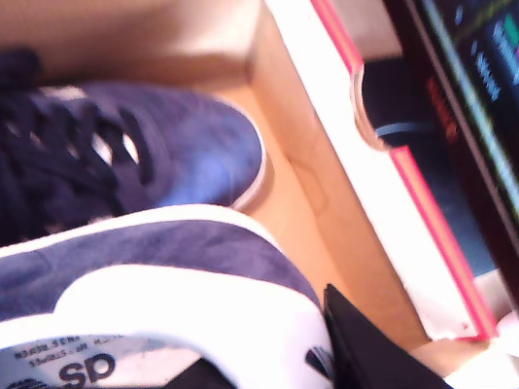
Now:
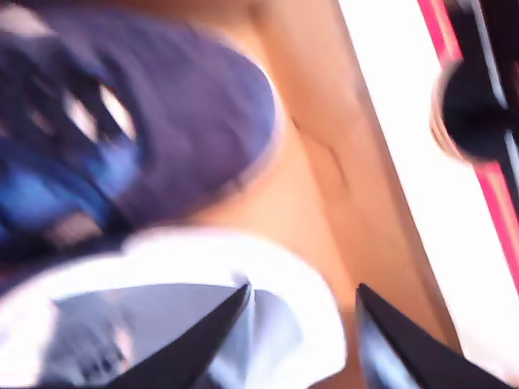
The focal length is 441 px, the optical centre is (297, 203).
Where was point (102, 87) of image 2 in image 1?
[120, 131]
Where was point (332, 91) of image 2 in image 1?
[305, 125]
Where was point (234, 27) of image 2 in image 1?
[230, 89]
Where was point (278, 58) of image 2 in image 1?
[268, 109]
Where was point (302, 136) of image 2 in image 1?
[293, 167]
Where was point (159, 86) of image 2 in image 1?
[163, 130]
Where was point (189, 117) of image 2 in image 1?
[185, 149]
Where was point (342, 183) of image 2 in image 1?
[325, 199]
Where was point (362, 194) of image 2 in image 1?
[338, 205]
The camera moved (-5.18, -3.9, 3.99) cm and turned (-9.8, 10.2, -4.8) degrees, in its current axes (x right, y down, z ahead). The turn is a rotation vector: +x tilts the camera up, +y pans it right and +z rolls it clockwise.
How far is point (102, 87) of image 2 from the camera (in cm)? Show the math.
Match in image 1: (120, 131)
Lens distortion: small
Corrected for the turn = (120, 131) rotated by (9.8, -10.2, 4.8) degrees = (20, 18)
Shift in x = 20 − 102 = -82 px
Pixels from centre = 20 − 297 = -277 px
Depth = (focal length × move right − pixels from centre × move ahead) / shift = (441 × (-5.18) − (-277) × 3.99) / (-82) = (-2284.38 − (-1105.23)) / (-82) = -1179.15 / (-82) = 14.4 cm
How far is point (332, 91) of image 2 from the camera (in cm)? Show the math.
Match in image 1: (305, 125)
Lens distortion: small
Corrected for the turn = (305, 125) rotated by (9.8, -10.2, 4.8) degrees = (235, 40)
Shift in x = 235 − 332 = -97 px
Pixels from centre = 235 − 297 = -62 px
Depth = (focal length × move right − pixels from centre × move ahead) / shift = (441 × (-5.18) − (-62) × 3.99) / (-97) = (-2284.38 − (-247.38)) / (-97) = -2037 / (-97) = 21.0 cm
